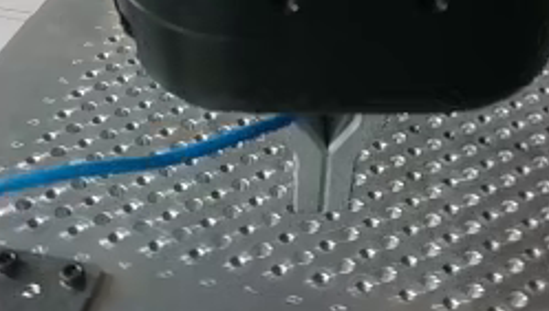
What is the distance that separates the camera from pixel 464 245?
334 mm

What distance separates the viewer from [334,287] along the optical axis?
1.018 ft

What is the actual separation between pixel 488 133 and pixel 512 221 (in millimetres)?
67

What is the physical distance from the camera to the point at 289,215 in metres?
0.340

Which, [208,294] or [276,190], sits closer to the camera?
[208,294]

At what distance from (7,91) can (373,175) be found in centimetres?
21.7

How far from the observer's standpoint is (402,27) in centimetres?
8.3

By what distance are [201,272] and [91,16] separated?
0.227 m

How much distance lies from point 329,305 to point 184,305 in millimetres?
65

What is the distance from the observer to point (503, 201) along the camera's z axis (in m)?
0.357

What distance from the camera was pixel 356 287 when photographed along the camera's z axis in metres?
0.312

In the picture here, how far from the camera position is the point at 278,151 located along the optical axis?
14.74 inches

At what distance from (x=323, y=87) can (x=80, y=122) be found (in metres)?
0.309

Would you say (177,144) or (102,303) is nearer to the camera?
(102,303)

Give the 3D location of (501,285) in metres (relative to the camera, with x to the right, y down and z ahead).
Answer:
(0.107, 0.061, 0.318)

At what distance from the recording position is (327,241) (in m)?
0.330

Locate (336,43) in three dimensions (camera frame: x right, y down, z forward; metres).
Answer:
(0.008, -0.014, 0.085)

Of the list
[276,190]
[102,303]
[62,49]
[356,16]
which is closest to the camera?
[356,16]

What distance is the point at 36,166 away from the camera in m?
0.350

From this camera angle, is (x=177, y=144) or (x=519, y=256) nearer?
(x=519, y=256)

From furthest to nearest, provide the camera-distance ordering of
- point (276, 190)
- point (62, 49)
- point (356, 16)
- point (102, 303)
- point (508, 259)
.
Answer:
point (62, 49)
point (276, 190)
point (508, 259)
point (102, 303)
point (356, 16)

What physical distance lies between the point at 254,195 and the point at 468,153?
5.11 inches

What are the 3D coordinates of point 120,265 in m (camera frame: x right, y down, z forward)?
(-0.071, 0.051, 0.310)
